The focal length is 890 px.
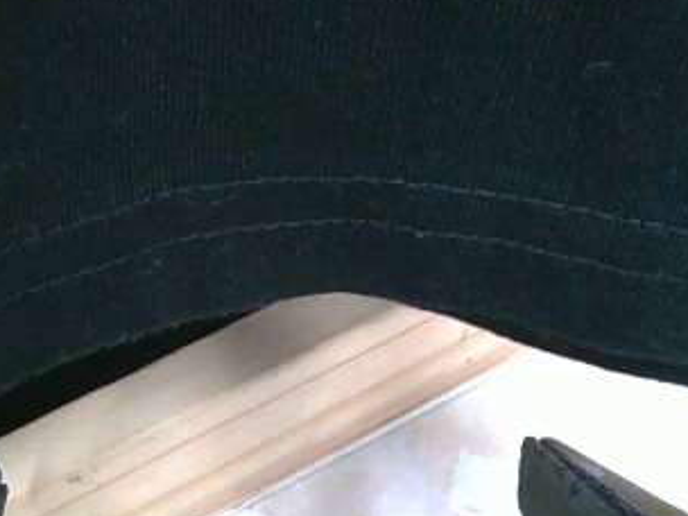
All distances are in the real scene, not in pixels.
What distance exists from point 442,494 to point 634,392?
0.198 feet

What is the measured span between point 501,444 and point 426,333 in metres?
0.040

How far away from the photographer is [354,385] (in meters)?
0.215

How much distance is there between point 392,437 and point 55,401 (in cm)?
9.6

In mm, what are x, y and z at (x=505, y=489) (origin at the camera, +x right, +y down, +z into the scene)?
(41, 59, 225)

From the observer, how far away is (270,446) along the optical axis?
21.3cm

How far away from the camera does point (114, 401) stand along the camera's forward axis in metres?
0.180

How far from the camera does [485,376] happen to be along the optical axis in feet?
0.813

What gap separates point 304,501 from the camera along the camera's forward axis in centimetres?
22.5

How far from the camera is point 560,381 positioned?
24.6 cm

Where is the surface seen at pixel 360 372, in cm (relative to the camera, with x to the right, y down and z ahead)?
(0.4, 2.8, 21.3)

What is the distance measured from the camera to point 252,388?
19.1 centimetres

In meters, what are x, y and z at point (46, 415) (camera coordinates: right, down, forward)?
(-0.061, 0.032, 0.175)

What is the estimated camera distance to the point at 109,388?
181 millimetres

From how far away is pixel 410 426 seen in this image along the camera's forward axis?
0.238 m
